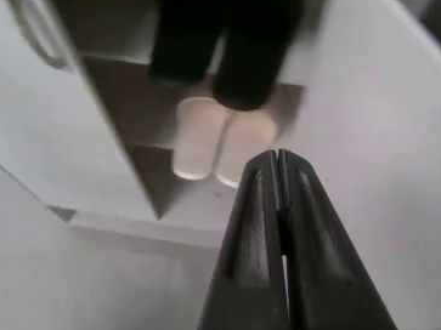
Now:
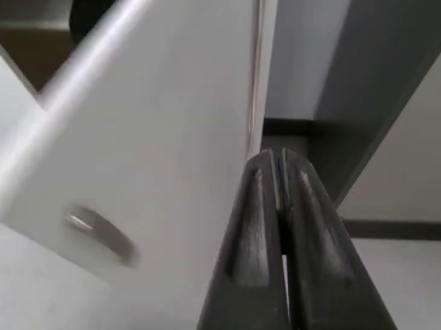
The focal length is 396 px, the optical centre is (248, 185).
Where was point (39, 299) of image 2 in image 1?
[71, 296]
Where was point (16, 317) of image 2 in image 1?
[48, 310]
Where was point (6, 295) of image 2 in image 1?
[41, 288]
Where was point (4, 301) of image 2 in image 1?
[38, 294]
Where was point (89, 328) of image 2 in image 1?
[115, 329]
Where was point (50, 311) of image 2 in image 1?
[80, 308]
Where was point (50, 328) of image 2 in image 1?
[78, 325]
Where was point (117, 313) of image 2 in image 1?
[142, 318]
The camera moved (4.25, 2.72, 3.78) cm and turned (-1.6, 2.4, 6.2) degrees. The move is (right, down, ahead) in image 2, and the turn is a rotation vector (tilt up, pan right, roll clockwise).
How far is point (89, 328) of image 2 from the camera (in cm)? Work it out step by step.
Match in image 1: (115, 329)
Lens distortion: small
Without the rotation = (115, 329) rotated by (1.6, -2.4, -6.2) degrees = (114, 333)
Shift in x = 114 - 89 = 25 px
Pixels from centre = 114 - 248 = -134 px
Depth = (focal length * move right - pixels from centre * move ahead) / shift = (396 * 4.25 - (-134) * 3.78) / 25 = (1683 - (-506.52)) / 25 = 2189.52 / 25 = 87.6 cm
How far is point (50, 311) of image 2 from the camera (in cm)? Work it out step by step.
Match in image 1: (80, 308)
Lens distortion: small
Without the rotation = (80, 308) rotated by (1.6, -2.4, -6.2) degrees = (76, 317)
Shift in x = 76 - 50 = 26 px
Pixels from centre = 76 - 248 = -172 px
Depth = (focal length * move right - pixels from centre * move ahead) / shift = (396 * 4.25 - (-172) * 3.78) / 26 = (1683 - (-650.16)) / 26 = 2333.16 / 26 = 89.7 cm
